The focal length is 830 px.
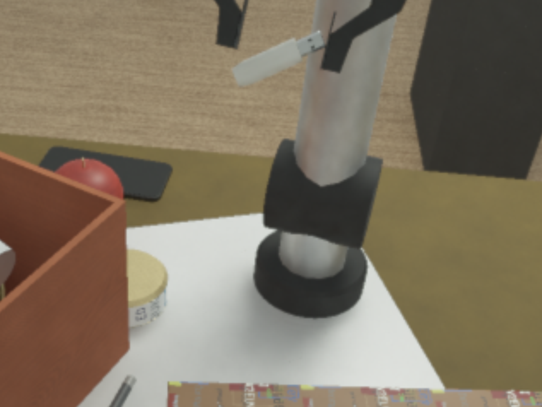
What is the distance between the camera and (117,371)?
28.53 inches

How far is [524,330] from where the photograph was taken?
82.2 centimetres

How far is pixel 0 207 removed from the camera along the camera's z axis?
717mm

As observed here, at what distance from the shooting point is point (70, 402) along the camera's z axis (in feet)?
2.211

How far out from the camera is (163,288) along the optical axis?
0.773 metres

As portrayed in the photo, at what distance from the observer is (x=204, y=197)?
95.2 centimetres

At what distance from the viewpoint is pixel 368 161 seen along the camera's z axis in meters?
0.756

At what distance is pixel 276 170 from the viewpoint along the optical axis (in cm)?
74.8

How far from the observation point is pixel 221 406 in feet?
1.473
